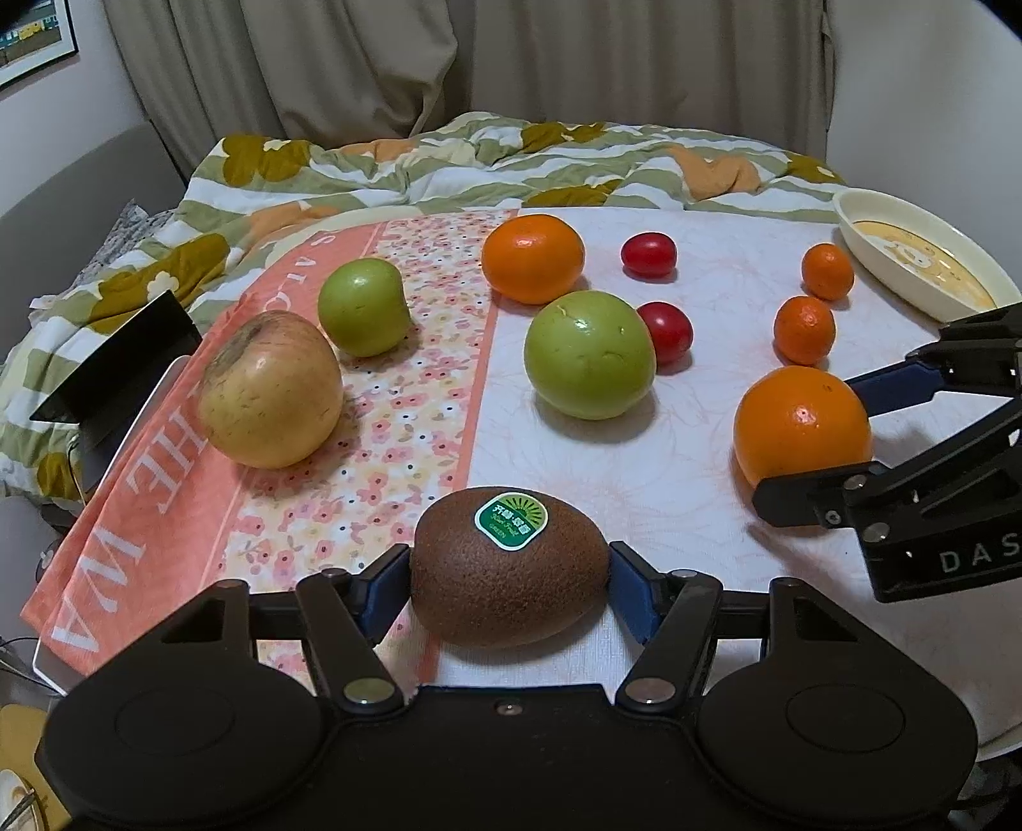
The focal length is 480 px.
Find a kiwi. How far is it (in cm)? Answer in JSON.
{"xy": [477, 592], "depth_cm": 12.4}
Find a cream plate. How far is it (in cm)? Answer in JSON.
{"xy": [899, 266], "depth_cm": 21.9}
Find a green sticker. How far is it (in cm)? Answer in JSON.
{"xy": [512, 518], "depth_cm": 13.4}
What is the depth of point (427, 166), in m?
0.852
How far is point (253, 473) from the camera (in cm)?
21.1
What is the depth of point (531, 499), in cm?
14.0
